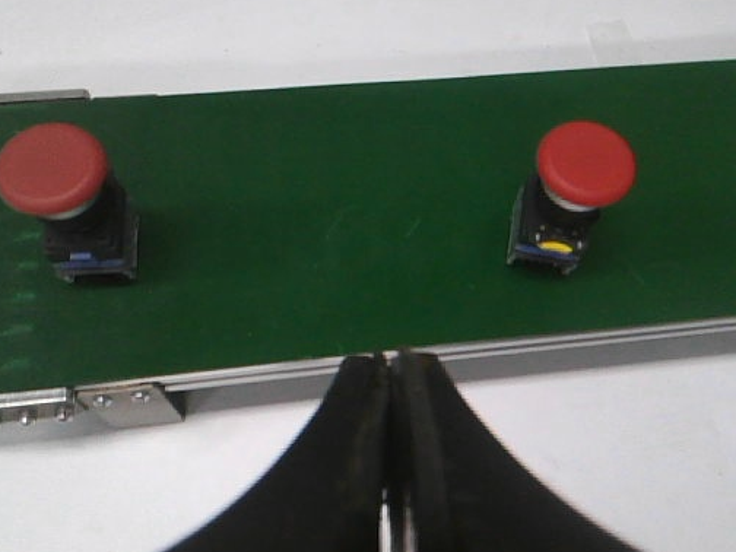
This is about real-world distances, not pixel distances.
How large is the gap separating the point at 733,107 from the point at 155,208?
30.0 centimetres

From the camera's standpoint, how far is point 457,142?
357mm

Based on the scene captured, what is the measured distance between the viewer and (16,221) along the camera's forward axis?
331 mm

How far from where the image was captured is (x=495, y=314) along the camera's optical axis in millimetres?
321

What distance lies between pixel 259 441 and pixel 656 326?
199 millimetres

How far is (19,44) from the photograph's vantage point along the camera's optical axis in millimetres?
451

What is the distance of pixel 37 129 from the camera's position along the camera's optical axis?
0.26 meters

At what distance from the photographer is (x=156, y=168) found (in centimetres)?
34.5

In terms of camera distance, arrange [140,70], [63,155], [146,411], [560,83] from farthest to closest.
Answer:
[140,70], [560,83], [146,411], [63,155]

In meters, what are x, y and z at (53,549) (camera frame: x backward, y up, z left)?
(-0.343, -0.125, 0.144)

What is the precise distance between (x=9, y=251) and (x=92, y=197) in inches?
3.32

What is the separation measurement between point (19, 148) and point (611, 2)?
0.40m

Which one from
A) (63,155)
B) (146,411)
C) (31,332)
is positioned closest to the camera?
(63,155)

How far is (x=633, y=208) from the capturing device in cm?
34.6

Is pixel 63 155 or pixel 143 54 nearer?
pixel 63 155

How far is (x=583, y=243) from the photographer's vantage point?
0.957 feet

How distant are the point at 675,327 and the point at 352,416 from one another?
27.2 centimetres

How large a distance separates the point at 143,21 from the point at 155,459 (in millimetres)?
278

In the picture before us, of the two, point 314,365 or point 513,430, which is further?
point 513,430

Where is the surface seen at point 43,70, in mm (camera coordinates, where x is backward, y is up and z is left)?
(-444, 127, 200)

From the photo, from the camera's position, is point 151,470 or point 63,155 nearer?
point 63,155

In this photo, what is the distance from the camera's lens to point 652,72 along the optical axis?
14.89 inches

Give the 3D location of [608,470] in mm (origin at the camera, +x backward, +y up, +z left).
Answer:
(-368, -99, -122)
